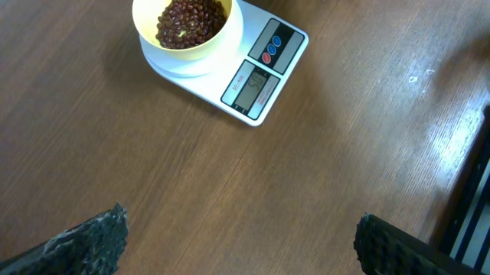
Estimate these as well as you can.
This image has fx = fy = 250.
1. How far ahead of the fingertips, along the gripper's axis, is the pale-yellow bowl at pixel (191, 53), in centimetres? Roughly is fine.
23 cm or so.
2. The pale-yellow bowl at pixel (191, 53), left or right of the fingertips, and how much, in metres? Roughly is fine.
Maybe 0.06 m left.
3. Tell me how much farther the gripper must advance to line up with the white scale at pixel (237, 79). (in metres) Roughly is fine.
0.26 m ahead.
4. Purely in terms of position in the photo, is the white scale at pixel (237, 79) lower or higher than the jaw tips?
In the photo, the white scale at pixel (237, 79) appears higher than the jaw tips.
